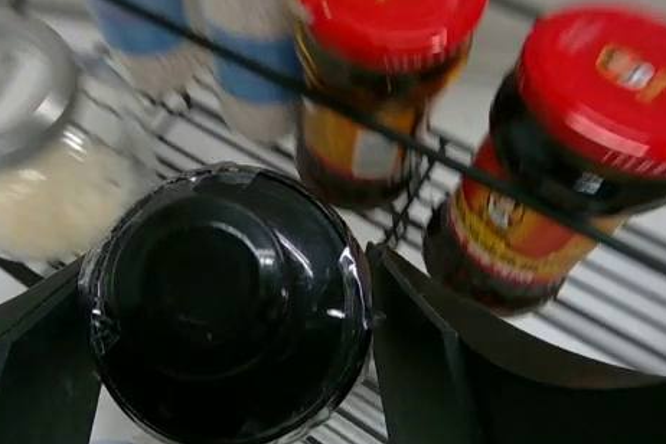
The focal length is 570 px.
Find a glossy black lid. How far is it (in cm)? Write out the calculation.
Location: (219, 332)
Endpoints: (119, 220), (339, 403)
Apparent size = √((339 − 119)² + (403 − 220)²) = 286 px
Real size ≈ 5.8 cm
Depth = focal length × real size ÷ apparent size = 570 × 5.8 ÷ 286 = 11.6 cm
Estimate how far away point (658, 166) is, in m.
0.16
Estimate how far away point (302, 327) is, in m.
0.11
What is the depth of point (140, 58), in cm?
31.3
